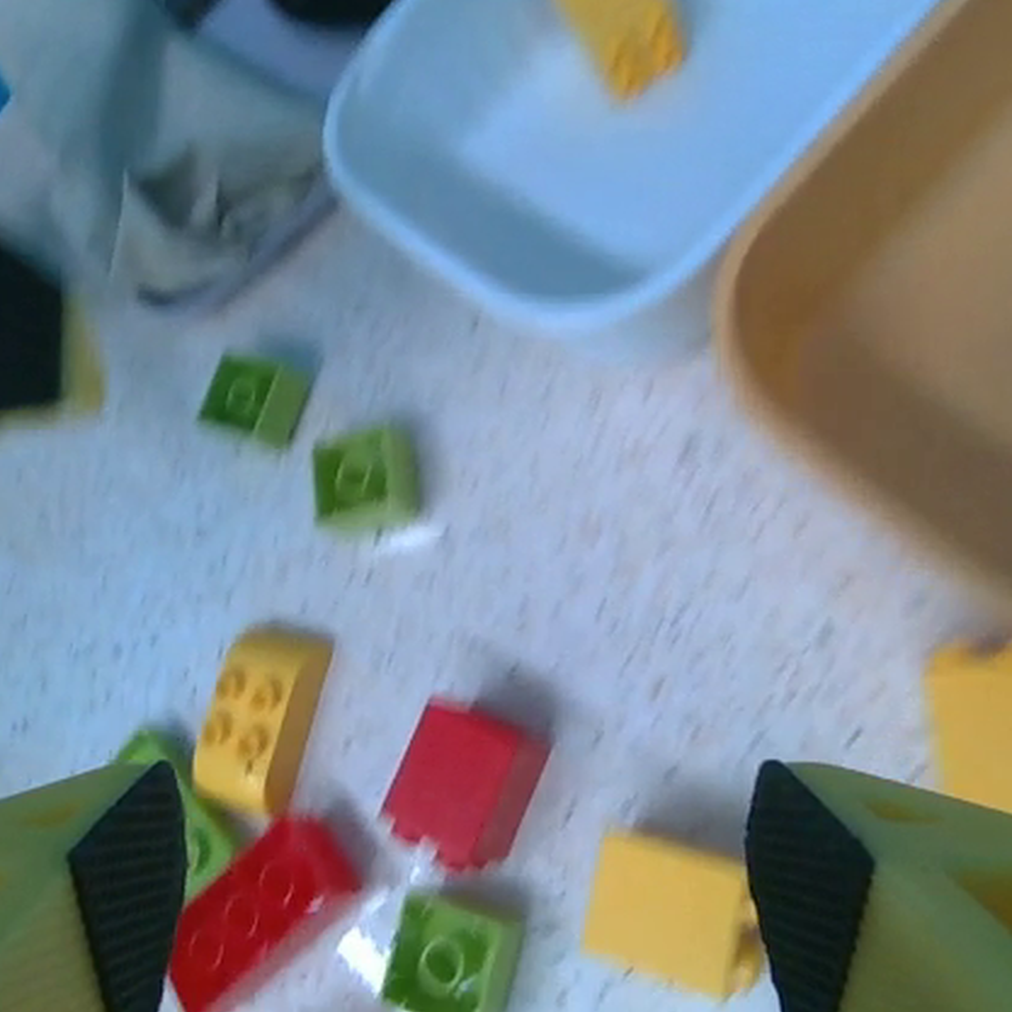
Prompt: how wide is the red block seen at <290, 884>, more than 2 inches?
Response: no

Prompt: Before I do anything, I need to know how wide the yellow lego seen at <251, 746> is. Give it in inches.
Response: Something like 1.4 inches.

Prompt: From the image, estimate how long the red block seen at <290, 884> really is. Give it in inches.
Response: around 2.6 inches

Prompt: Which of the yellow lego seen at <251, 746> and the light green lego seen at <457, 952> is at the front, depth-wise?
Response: I'd say the light green lego.

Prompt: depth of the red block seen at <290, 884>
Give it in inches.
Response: The depth is 11.6 inches.

